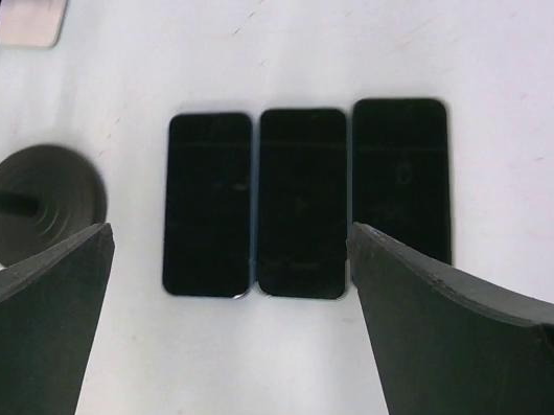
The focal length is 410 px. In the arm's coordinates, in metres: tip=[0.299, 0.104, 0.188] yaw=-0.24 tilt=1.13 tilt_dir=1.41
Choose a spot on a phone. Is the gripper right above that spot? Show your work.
Phone: pixel (208, 204)
Going straight down, the gripper lands at: (269, 260)
Gap right in the image ≈ -0.047 m
Gap up in the image ≈ 0.043 m
Image right, in the arm's axes = (cos(yaw), sin(yaw)) = (cos(-0.24), sin(-0.24)) = (0.971, -0.238)
Image up, in the arm's axes = (-sin(yaw), cos(yaw)) = (0.238, 0.971)
Move = gap right * image right + gap up * image up = -0.047 * (0.971, -0.238) + 0.043 * (0.238, 0.971) = (-0.035, 0.053) m
New position = tip + move = (0.299, 0.104) + (-0.035, 0.053) = (0.264, 0.157) m
Distance to move = sqrt((-0.035)^2 + 0.053^2) = 0.064 m
Lined up (within 0.02 m)? 0.064 >= 0.02, so no
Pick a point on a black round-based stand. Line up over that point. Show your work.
Black round-based stand: pixel (52, 174)
Going straight down, the gripper lands at: (269, 260)
Gap right in the image ≈ -0.175 m
Gap up in the image ≈ 0.071 m
Image right, in the arm's axes = (cos(yaw), sin(yaw)) = (cos(-0.24), sin(-0.24)) = (0.971, -0.238)
Image up, in the arm's axes = (-sin(yaw), cos(yaw)) = (0.238, 0.971)
Move = gap right * image right + gap up * image up = -0.175 * (0.971, -0.238) + 0.071 * (0.238, 0.971) = (-0.153, 0.111) m
New position = tip + move = (0.299, 0.104) + (-0.153, 0.111) = (0.146, 0.215) m
Distance to move = sqrt((-0.153)^2 + 0.111^2) = 0.189 m
Lined up to begin with (within 0.02 m)? 0.189 >= 0.02, so no
